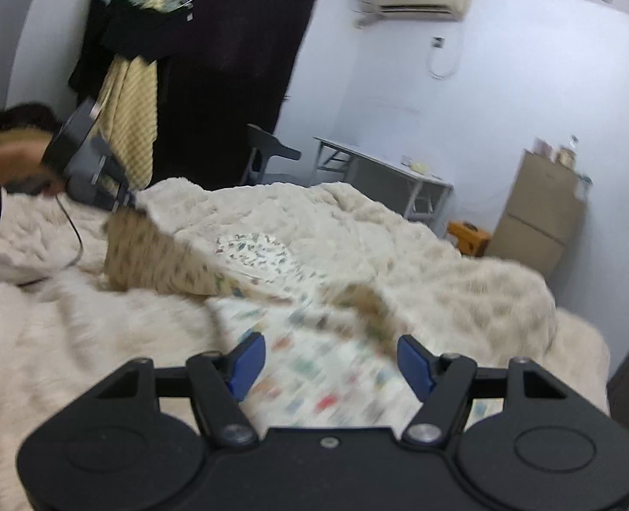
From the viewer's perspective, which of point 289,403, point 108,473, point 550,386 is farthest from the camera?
point 289,403

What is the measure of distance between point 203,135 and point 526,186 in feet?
6.305

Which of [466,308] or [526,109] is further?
[526,109]

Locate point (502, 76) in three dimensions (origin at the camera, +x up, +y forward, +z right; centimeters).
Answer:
(121.0, 161.6, 122.2)

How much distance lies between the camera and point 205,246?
73.5 cm

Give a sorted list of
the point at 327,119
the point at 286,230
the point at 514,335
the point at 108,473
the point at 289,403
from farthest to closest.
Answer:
the point at 327,119 > the point at 286,230 > the point at 514,335 > the point at 289,403 > the point at 108,473

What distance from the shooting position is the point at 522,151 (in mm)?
1604

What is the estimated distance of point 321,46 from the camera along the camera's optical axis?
225.0 centimetres

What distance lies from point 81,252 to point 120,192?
280mm

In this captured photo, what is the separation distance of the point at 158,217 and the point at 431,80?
2153mm

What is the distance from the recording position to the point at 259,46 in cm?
186.5

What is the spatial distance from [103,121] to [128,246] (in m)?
1.186

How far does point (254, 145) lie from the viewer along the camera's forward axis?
1.763m

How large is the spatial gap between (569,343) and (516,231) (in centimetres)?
90.8

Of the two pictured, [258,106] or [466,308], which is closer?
[466,308]

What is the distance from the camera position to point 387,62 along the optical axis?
90.17 inches

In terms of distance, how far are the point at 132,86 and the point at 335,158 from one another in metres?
1.664

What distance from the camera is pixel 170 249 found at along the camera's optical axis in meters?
0.394

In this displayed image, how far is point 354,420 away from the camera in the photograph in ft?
0.718

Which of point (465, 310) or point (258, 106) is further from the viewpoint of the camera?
point (258, 106)

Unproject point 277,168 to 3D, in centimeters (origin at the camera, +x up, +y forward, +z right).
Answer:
(68.2, 244.1, -29.0)

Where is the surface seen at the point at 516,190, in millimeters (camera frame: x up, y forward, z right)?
(328, 1328, 984)

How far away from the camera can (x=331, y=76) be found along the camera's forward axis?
245.9 centimetres
